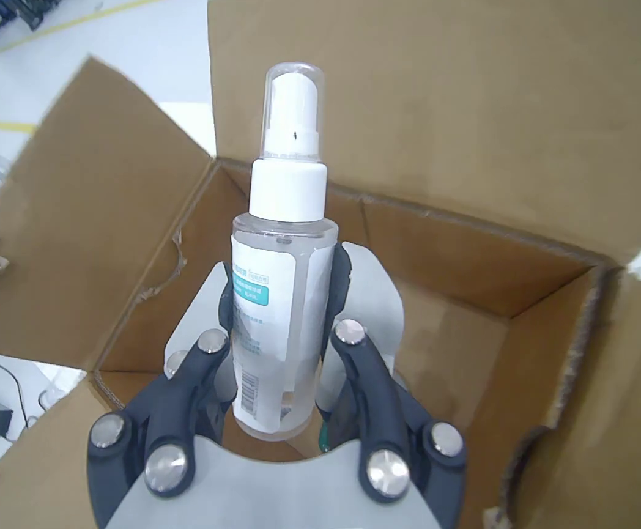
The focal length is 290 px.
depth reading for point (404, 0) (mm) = 150
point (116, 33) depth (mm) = 2090
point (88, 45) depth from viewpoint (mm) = 2160
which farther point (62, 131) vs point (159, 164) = point (159, 164)
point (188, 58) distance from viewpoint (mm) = 1715
